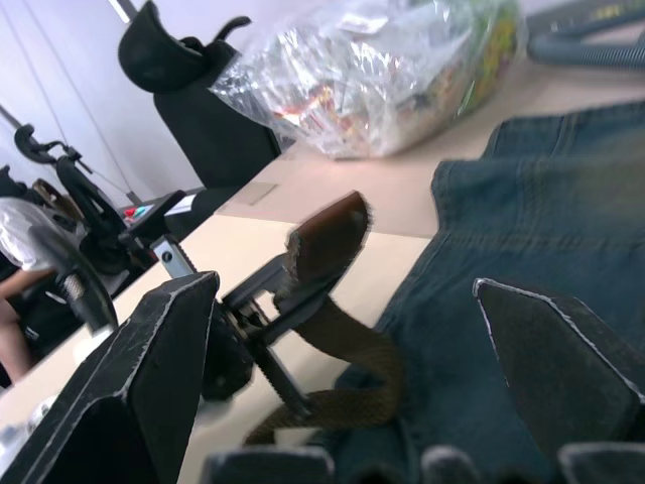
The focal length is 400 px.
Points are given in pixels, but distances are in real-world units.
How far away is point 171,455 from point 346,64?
0.409 m

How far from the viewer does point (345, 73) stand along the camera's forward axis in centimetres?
41.9

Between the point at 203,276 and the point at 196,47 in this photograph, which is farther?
the point at 196,47

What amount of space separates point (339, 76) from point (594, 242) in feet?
0.982

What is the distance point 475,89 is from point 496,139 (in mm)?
92

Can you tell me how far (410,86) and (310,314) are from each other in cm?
26.7

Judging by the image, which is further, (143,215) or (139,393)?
(143,215)

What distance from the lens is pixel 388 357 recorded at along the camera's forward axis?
20.8 cm

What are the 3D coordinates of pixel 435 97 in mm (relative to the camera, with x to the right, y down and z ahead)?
(110, -137, 381)

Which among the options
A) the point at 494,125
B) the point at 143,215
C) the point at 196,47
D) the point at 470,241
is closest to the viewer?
the point at 470,241

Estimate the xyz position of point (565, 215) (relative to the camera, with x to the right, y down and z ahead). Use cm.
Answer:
(16.5, -1.7, 26.6)

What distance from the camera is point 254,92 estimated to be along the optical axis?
0.568m

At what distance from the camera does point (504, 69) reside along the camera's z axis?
456 millimetres

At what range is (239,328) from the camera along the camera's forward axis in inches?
7.39

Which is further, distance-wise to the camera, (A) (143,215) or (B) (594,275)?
(A) (143,215)

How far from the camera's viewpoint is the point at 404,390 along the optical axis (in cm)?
22.5

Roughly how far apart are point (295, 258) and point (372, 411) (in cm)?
10.6

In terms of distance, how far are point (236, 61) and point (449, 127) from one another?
33.5 cm

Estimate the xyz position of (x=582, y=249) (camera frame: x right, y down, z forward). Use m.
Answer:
(0.160, 0.006, 0.242)

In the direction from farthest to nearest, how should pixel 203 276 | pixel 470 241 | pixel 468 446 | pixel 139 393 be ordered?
pixel 470 241 → pixel 468 446 → pixel 203 276 → pixel 139 393

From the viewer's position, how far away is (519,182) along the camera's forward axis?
281mm

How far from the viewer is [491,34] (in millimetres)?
400

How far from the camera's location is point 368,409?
20.8 cm
